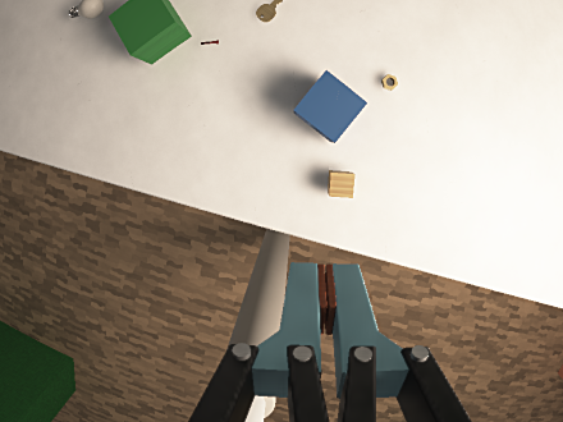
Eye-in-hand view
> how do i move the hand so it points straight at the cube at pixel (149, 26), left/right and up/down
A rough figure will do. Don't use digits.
One hundred sixty-four millimetres to the left and one hundred one millimetres up.
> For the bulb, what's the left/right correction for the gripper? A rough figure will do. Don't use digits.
Two hundred sixty-four millimetres to the left.
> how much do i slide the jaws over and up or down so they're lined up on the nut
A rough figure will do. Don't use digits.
Eighty-two millimetres to the right and thirty-four millimetres up.
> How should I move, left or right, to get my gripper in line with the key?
Left.
